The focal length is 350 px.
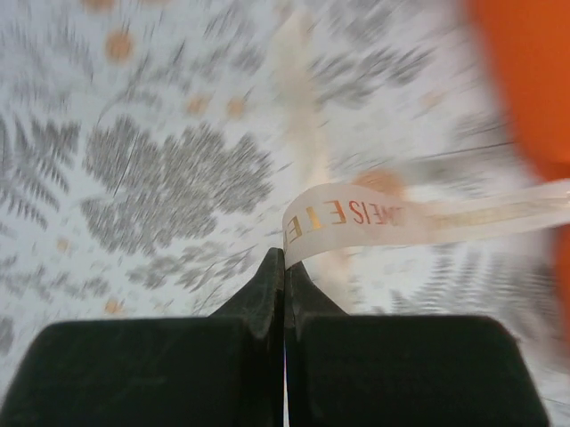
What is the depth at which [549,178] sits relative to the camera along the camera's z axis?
0.243 m

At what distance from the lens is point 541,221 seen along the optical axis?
25.1cm

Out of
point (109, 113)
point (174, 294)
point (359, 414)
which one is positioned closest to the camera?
point (359, 414)

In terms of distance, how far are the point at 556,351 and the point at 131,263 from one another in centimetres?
34.7

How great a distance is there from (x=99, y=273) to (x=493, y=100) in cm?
32.7

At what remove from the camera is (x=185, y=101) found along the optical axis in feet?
0.827

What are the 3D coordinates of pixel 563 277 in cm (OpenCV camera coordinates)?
(21.2, 4.7, 25.9)

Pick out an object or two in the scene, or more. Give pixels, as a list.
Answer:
- paper (352, 216)
- ribbon (401, 213)

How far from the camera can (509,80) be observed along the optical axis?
0.233 m

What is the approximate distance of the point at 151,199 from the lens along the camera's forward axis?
27.0 centimetres

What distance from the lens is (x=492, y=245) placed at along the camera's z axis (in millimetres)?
258

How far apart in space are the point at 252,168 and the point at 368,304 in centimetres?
14.0

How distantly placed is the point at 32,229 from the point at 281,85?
23.2cm

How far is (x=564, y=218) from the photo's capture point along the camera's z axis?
0.248m

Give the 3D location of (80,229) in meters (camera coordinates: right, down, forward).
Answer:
(-0.163, 0.013, 0.281)

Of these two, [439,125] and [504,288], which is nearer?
[439,125]

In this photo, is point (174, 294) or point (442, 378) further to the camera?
point (174, 294)

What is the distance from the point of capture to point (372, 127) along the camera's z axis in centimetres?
24.6
